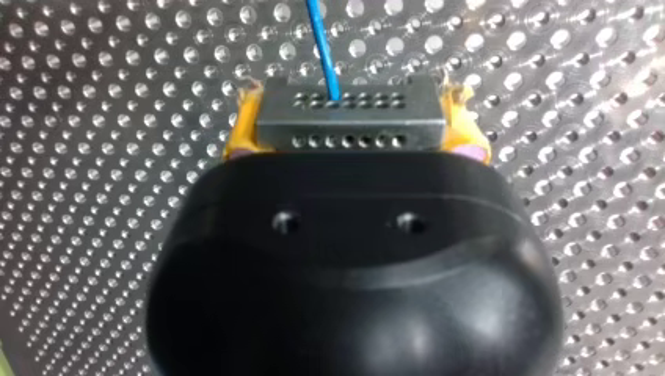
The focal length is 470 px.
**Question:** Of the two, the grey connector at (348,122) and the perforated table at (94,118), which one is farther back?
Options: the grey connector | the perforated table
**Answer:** the perforated table

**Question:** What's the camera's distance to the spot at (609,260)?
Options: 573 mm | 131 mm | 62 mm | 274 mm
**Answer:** 274 mm

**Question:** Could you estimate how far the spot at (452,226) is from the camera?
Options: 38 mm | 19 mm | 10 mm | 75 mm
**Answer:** 75 mm

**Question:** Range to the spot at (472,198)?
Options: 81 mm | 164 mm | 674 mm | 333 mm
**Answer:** 81 mm

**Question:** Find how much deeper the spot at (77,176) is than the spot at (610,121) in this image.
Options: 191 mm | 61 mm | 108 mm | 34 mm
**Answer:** 108 mm

